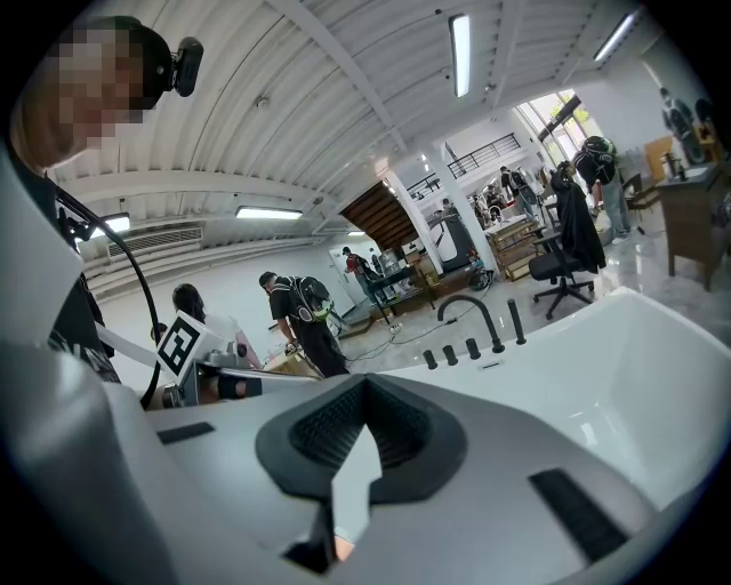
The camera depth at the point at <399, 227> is 4.32 m.
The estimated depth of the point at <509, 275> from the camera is 2.04 m.
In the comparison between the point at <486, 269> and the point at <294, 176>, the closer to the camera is the point at <294, 176>.
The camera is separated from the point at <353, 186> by 3.03 m.
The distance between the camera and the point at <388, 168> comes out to 2.70 m.
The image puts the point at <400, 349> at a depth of 2.15 m.
